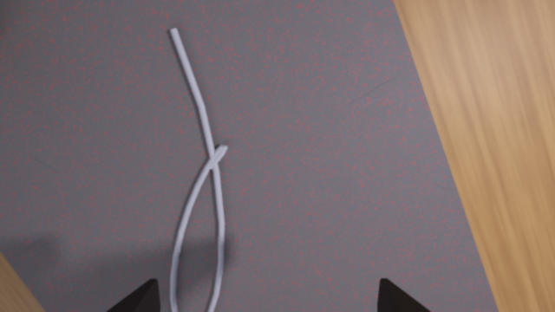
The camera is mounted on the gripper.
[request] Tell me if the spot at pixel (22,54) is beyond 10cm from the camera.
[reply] yes
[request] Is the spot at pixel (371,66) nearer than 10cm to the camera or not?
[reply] no
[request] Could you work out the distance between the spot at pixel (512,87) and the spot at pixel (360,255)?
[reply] 15cm
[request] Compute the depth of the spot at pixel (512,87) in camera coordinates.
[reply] 22cm
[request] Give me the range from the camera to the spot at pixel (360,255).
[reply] 24cm
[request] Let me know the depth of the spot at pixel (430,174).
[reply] 23cm
